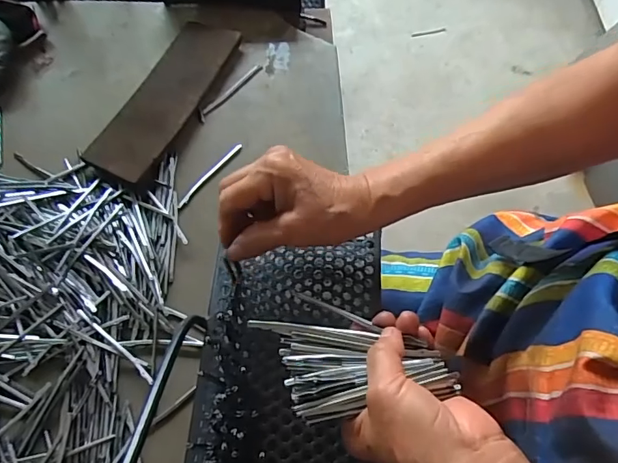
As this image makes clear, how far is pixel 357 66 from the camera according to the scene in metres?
1.269

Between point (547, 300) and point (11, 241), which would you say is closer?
point (547, 300)

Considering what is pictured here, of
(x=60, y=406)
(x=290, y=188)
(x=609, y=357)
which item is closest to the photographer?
(x=609, y=357)

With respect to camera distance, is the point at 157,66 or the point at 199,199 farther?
the point at 157,66

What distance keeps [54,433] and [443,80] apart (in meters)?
1.194

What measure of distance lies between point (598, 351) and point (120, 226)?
0.443m

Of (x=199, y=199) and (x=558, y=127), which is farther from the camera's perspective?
(x=199, y=199)

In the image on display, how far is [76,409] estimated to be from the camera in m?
0.431

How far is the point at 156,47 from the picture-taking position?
2.028ft

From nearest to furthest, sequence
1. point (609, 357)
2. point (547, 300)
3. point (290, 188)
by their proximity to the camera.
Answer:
1. point (609, 357)
2. point (290, 188)
3. point (547, 300)

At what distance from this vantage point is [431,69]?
1287 mm

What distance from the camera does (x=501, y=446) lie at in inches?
10.48

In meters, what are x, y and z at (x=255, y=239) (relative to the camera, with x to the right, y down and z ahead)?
(-0.039, 0.006, 0.342)

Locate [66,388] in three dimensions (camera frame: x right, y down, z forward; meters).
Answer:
(-0.228, 0.148, 0.440)

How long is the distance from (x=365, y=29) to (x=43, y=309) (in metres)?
1.188

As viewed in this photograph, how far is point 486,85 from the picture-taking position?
1.264 meters

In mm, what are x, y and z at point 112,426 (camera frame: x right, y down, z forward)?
(-181, 179, 430)

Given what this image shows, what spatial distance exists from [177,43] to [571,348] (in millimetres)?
568

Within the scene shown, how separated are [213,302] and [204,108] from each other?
283 millimetres

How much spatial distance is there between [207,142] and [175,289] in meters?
0.184

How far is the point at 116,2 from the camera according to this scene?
659mm

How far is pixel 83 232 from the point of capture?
495mm

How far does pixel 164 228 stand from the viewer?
514 millimetres
